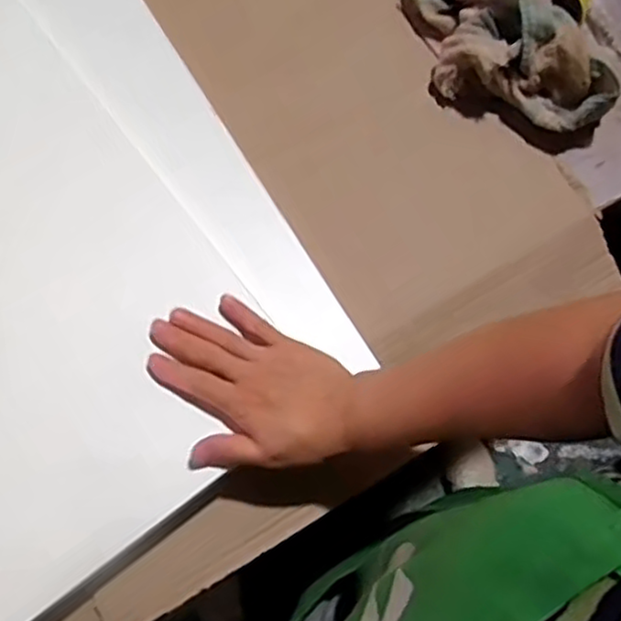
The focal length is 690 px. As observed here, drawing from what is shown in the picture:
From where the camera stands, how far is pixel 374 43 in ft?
2.344

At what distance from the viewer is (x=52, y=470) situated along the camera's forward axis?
0.693 meters

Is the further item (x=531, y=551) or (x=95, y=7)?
(x=95, y=7)

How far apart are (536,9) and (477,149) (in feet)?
0.446

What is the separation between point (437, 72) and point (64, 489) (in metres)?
0.555

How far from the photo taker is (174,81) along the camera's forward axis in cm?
65.5

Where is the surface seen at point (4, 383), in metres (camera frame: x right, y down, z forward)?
(-0.298, 0.069, 0.681)

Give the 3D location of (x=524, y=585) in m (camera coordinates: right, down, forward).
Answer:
(0.074, 0.094, 0.242)

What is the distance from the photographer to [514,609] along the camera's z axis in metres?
0.238

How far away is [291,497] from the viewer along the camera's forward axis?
565 millimetres

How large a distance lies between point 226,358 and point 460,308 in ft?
0.750

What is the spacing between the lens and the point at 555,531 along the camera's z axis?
9.97 inches

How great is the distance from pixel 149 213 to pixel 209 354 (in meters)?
0.227

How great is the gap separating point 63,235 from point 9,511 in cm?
26.8

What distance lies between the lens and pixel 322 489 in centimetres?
56.3

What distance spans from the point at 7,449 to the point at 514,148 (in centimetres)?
57.6

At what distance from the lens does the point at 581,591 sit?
224mm

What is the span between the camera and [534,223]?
0.660 meters

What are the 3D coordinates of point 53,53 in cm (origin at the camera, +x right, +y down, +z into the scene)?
(-24.1, -24.2, 64.1)

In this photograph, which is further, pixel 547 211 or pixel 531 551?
pixel 547 211
